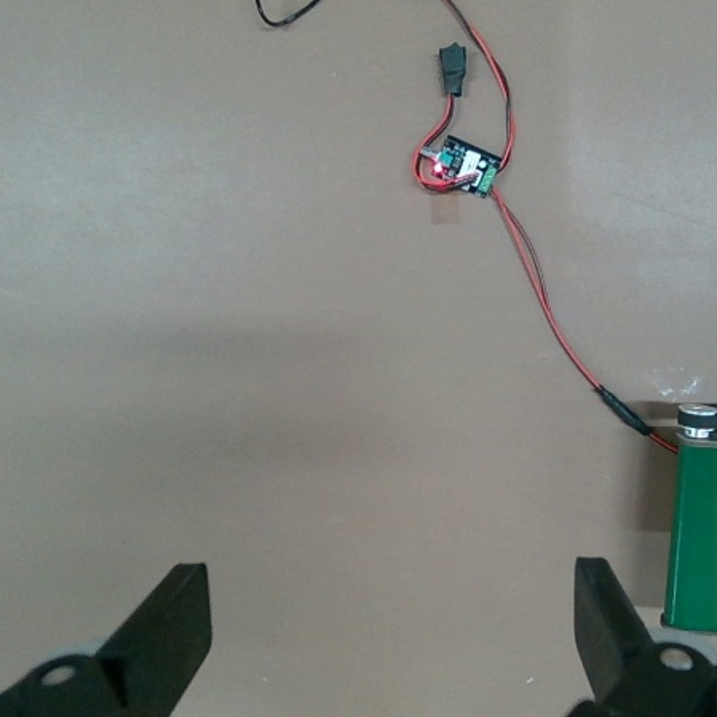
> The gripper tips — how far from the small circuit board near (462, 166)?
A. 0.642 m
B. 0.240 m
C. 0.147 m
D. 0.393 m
D. 0.393 m
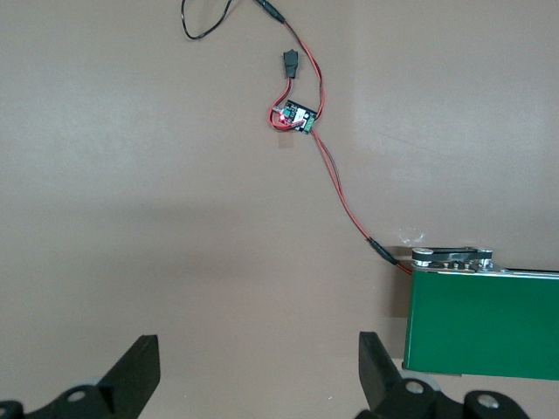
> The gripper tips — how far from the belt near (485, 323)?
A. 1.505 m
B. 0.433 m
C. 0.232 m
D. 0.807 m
B. 0.433 m
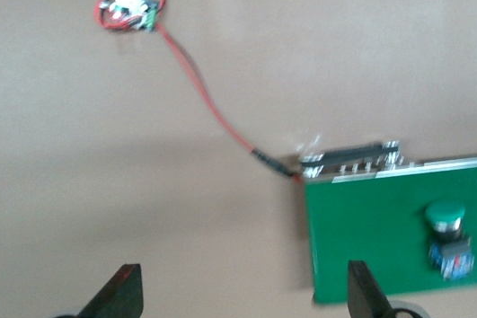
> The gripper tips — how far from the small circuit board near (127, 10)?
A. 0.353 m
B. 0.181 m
A. 0.353 m
